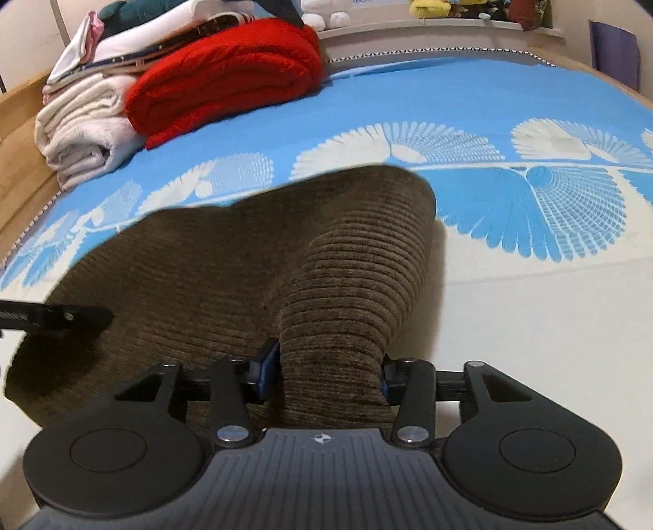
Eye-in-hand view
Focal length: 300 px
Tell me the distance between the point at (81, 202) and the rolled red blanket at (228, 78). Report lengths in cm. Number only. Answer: 58.5
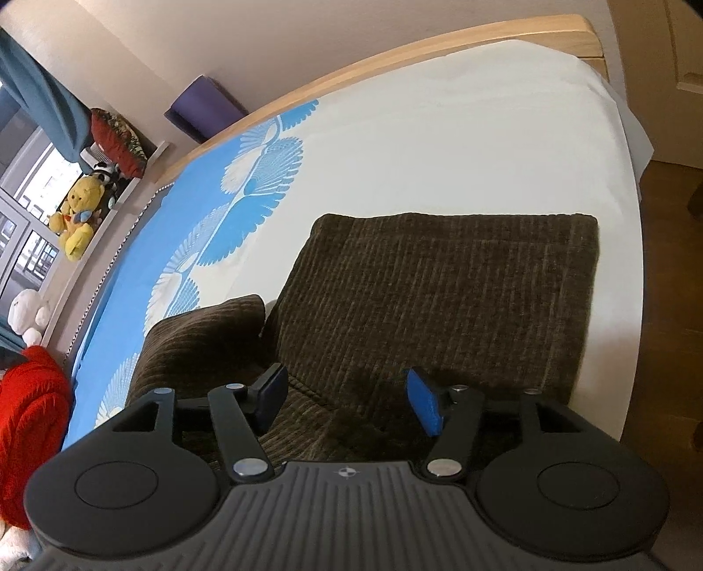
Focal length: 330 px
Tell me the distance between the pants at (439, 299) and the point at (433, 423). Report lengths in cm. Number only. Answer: 11.9
